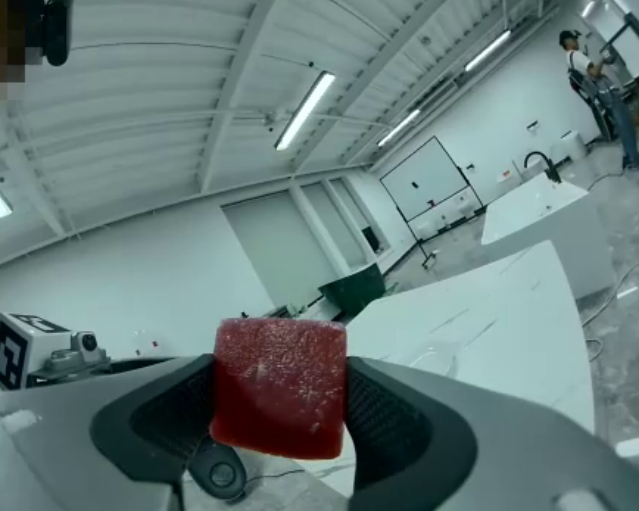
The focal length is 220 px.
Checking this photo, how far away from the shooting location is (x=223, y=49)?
4.372ft

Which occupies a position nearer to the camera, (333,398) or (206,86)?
(333,398)

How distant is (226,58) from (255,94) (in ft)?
2.103

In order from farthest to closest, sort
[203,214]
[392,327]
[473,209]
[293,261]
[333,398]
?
[473,209], [293,261], [203,214], [392,327], [333,398]

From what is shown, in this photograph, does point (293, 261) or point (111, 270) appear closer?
point (111, 270)

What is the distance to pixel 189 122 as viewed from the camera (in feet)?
6.086

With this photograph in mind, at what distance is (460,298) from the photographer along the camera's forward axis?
0.592 m

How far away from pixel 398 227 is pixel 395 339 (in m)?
5.375

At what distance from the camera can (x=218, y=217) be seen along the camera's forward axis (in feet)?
10.198

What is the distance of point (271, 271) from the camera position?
11.200 feet

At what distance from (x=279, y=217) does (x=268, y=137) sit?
1.404m

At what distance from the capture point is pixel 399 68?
9.487 ft

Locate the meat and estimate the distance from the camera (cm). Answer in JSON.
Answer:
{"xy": [280, 386], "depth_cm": 8.5}

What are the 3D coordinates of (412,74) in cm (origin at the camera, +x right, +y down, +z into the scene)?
(177.8, -317.7, 321.9)

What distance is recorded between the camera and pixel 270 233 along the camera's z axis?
3.651 metres

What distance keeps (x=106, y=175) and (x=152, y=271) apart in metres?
1.262

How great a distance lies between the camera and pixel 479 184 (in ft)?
14.692

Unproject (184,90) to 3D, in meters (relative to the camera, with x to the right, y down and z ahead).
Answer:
(-1.167, -1.508, 1.484)
